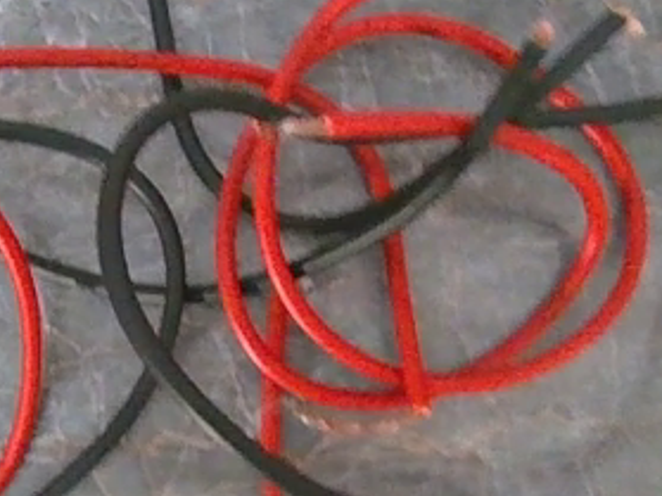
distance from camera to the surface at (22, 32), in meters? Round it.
0.16 m

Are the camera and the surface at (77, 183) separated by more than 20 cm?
no

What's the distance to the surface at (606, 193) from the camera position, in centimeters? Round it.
16 cm

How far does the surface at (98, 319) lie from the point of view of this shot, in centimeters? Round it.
15 cm

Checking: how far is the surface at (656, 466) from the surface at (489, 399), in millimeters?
29 mm

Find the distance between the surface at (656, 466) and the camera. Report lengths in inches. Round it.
6 in

